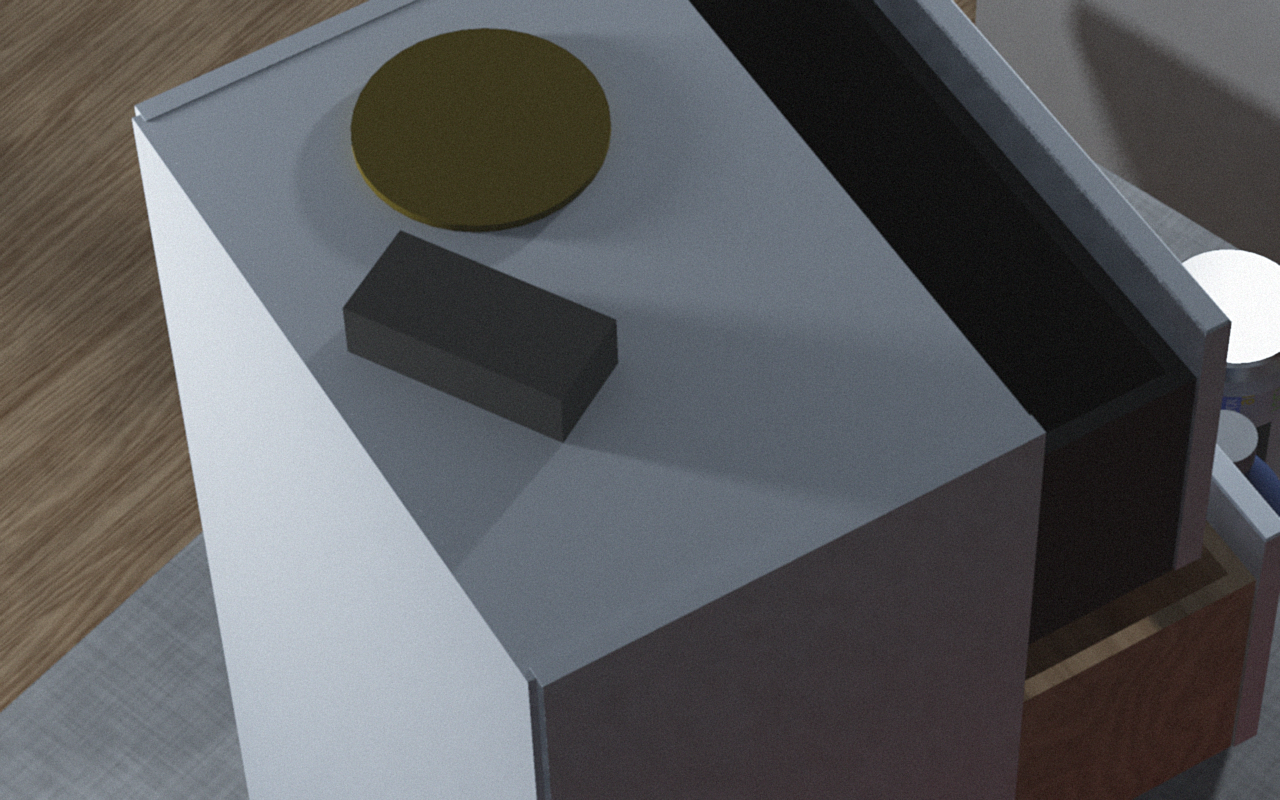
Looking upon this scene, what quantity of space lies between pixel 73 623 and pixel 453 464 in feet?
5.048

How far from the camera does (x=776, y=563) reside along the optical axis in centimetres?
155.6

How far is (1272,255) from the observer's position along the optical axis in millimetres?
2576

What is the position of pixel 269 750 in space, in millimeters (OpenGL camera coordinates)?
(-166, -157, -1983)

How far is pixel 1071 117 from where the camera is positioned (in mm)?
2625

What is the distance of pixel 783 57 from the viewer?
1852 millimetres

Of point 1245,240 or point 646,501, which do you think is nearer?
point 646,501

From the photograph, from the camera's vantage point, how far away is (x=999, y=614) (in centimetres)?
166.7

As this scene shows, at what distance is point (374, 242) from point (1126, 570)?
0.325m

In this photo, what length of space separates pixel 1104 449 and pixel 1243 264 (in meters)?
0.473

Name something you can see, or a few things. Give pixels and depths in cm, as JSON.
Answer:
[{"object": "coaster", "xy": [480, 130], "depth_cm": 167.6}]

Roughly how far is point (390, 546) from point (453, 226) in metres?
0.124

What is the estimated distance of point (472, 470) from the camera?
1.585 metres

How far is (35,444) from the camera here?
3.179 metres

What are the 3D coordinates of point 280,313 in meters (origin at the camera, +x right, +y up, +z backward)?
(-0.132, 0.032, -1.630)

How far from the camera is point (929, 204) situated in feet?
5.873

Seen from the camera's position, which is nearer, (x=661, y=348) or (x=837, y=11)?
(x=661, y=348)

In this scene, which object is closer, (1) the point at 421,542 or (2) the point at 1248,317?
(1) the point at 421,542
